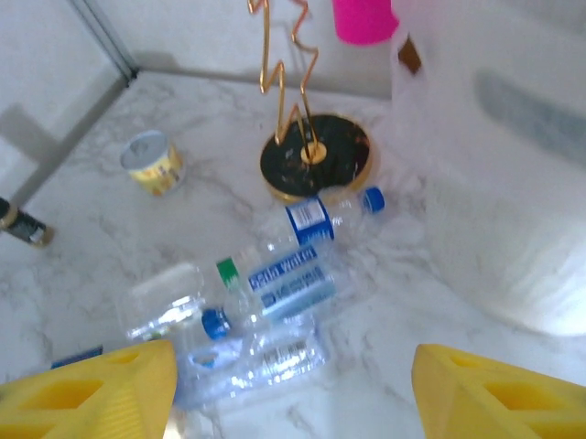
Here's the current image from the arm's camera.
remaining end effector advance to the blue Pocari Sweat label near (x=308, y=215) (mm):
295
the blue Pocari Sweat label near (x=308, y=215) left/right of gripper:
right
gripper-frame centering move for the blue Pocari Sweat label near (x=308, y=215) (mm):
right: 13 and down: 87
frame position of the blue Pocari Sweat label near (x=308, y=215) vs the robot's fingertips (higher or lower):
higher
